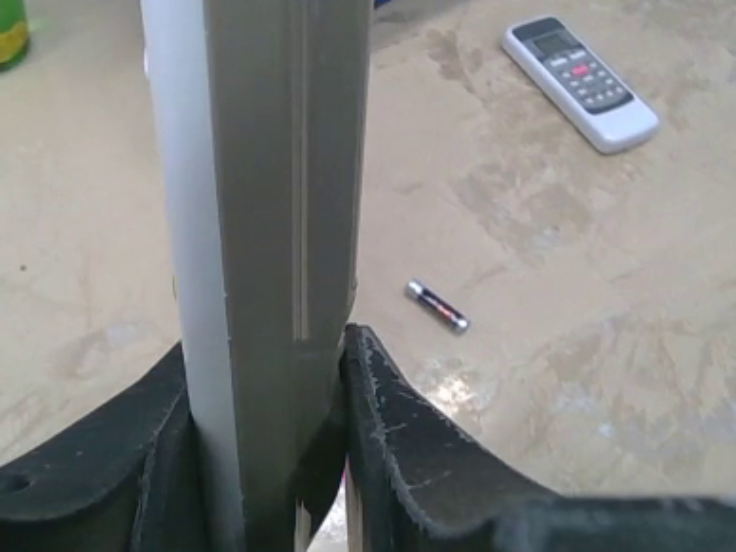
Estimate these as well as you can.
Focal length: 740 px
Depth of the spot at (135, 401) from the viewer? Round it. 4 inches
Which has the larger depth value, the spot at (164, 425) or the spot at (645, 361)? The spot at (645, 361)
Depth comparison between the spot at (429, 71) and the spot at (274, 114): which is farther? The spot at (429, 71)
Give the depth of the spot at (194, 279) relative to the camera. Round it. 3 inches
